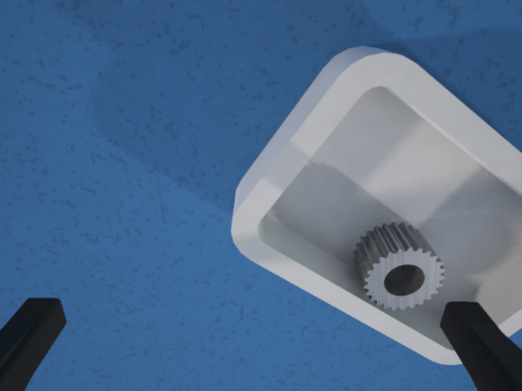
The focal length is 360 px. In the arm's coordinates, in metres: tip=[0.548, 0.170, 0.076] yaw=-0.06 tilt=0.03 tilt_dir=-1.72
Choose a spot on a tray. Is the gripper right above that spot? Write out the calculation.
Tray: pixel (387, 187)
Where the gripper would land: (256, 230)
Gap right in the picture ≈ 0.046 m
Gap up in the picture ≈ 0.021 m
Picture right, in the arm's axes = (cos(yaw), sin(yaw)) = (cos(-0.06), sin(-0.06)) = (0.998, -0.060)
Picture up, in the arm's axes = (-sin(yaw), cos(yaw)) = (0.060, 0.998)
Move = gap right × picture right + gap up × picture up = 0.046 × (0.998, -0.060) + 0.021 × (0.060, 0.998) = (0.047, 0.018) m
Goal = tip + move = (0.548, 0.170) + (0.047, 0.018) = (0.595, 0.188) m
Distance to move = √(0.047² + 0.018²) = 0.050 m
Lined up (within 0.02 m)? 0.050 ≥ 0.02, so no
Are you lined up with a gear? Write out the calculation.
Gear: pixel (401, 279)
Where the gripper would land: (256, 230)
Gap right in the picture ≈ 0.055 m
Gap up in the picture ≈ -0.013 m
Picture right, in the arm's axes = (cos(yaw), sin(yaw)) = (cos(-0.06), sin(-0.06)) = (0.998, -0.060)
Picture up, in the arm's axes = (-sin(yaw), cos(yaw)) = (0.060, 0.998)
Move = gap right × picture right + gap up × picture up = 0.055 × (0.998, -0.060) + (-0.013) × (0.060, 0.998) = (0.054, -0.016) m
Goal = tip + move = (0.548, 0.170) + (0.054, -0.016) = (0.602, 0.154) m
Distance to move = √(0.054² + (-0.016)²) = 0.056 m
Lined up (within 0.02 m)? 0.056 ≥ 0.02, so no
